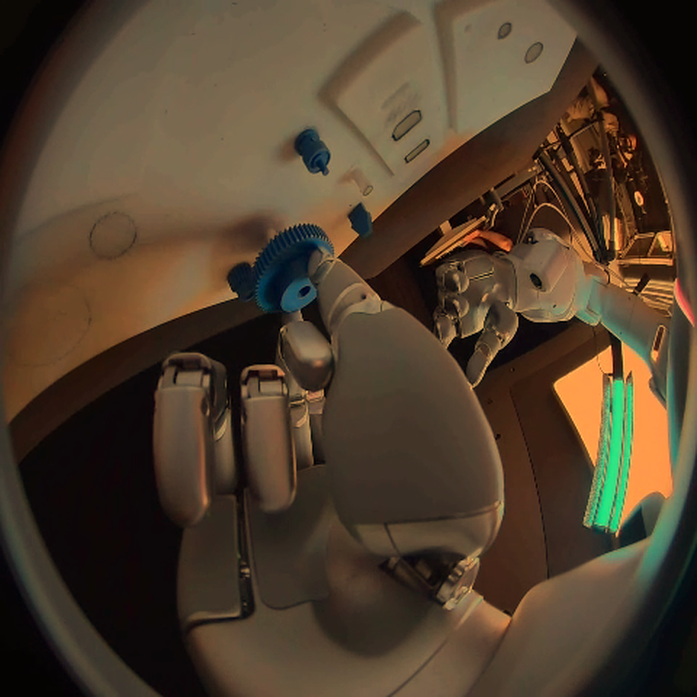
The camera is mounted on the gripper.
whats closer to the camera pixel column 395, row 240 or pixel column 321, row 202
Pixel column 321, row 202 is closest.

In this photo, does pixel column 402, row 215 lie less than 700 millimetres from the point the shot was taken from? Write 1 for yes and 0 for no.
1

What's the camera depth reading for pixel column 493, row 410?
Roughly 1936 millimetres from the viewpoint.

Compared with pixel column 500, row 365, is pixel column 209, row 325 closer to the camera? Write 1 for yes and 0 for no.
1

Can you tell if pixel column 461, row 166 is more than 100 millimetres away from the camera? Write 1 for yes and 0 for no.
1

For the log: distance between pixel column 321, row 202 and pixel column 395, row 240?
~303 millimetres

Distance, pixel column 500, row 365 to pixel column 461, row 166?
~3172 millimetres

